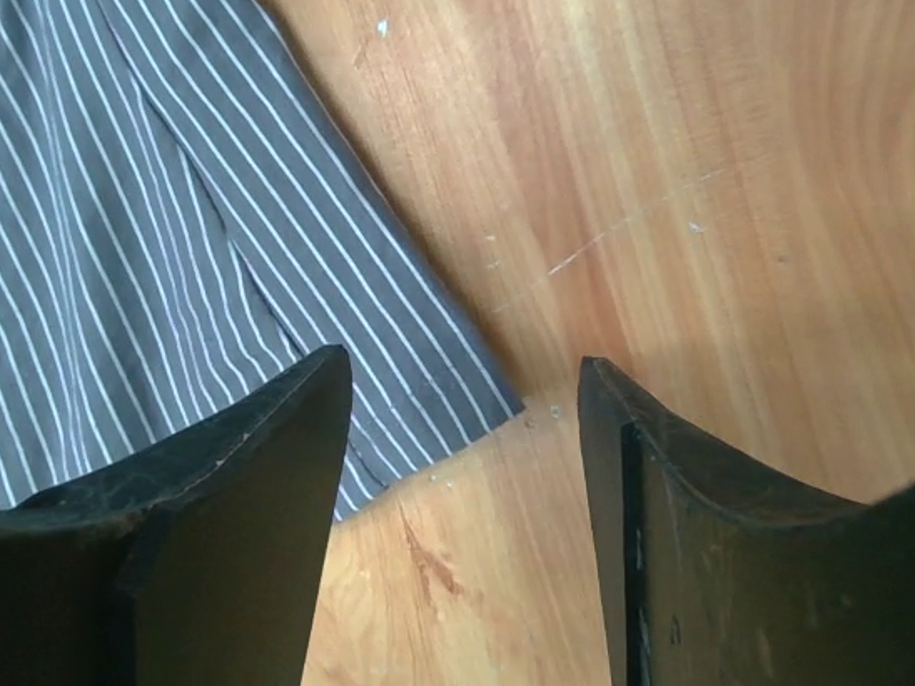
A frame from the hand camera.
Is the target, the striped cloth located at (x=111, y=217), left or right of where the fingers are? -> Left!
How much further along its pointing direction must the tool tip go to reach the level of the striped cloth located at (x=111, y=217)? -> 6.3cm.
